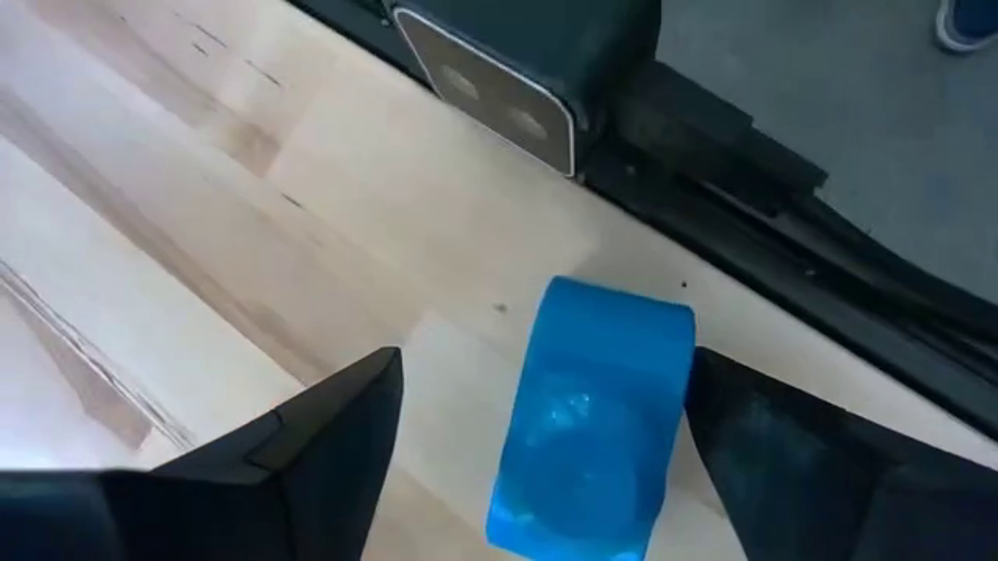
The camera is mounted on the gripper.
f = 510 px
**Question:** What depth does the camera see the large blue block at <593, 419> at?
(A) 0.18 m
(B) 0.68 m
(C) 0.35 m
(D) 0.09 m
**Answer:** (D) 0.09 m

